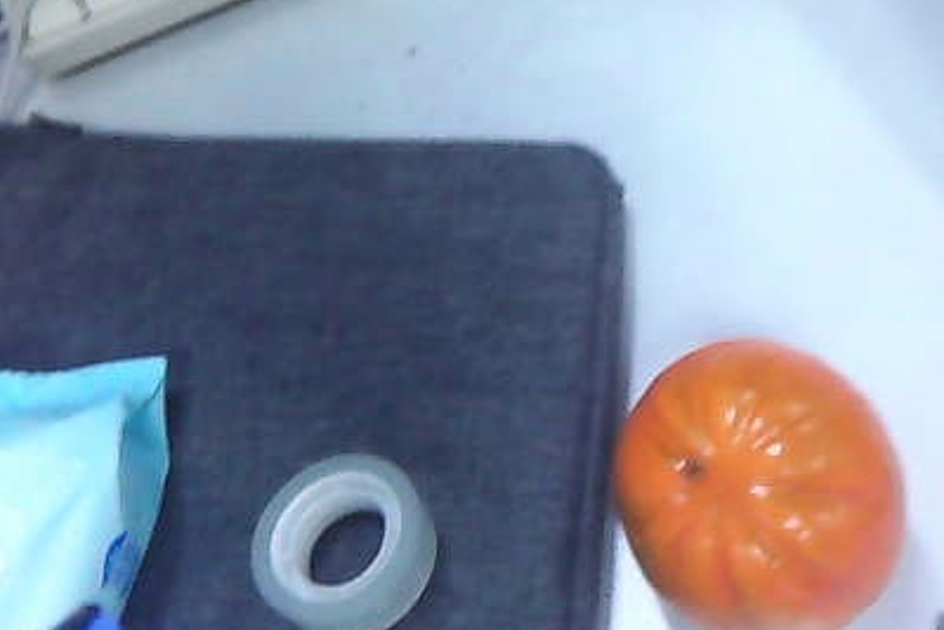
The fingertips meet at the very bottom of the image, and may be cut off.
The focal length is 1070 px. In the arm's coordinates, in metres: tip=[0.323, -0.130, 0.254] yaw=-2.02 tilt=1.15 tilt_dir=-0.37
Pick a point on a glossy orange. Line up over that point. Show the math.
Glossy orange: at (758, 484)
Where the gripper would land: below the picture
Gap right in the picture ≈ 0.017 m
Gap up in the picture ≈ 0.074 m
Picture right, in the arm's axes = (cos(yaw), sin(yaw)) = (cos(-2.02), sin(-2.02)) = (-0.434, -0.901)
Picture up, in the arm's axes = (-sin(yaw), cos(yaw)) = (0.901, -0.434)
Move = gap right × picture right + gap up × picture up = 0.017 × (-0.434, -0.901) + 0.074 × (0.901, -0.434) = (0.059, -0.047) m
Target = tip + move = (0.323, -0.130) + (0.059, -0.047) = (0.382, -0.177) m
Distance to move = √(0.059² + (-0.047)²) = 0.075 m
Lined up before moving (within 0.02 m)? 0.075 ≥ 0.02, so no
